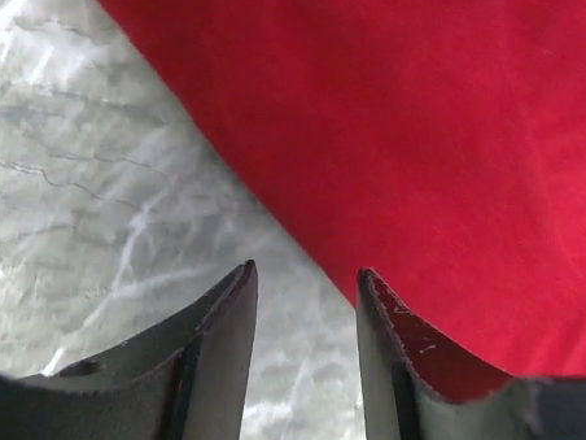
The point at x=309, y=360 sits 19.2 centimetres from the camera.
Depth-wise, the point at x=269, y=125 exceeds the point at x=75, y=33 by 2.8 centimetres.
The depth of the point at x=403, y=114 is 16.0 centimetres.
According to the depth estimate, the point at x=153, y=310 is 15.5 centimetres from the camera.
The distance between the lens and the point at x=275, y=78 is 13.8 centimetres.
